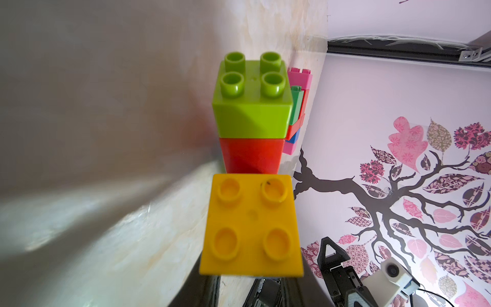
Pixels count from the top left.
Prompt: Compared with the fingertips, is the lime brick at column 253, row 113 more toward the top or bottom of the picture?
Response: top

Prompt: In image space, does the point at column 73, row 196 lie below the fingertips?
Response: no

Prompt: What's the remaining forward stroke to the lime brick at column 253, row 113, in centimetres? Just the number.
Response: 0.7

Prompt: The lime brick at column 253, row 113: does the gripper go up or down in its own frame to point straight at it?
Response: up

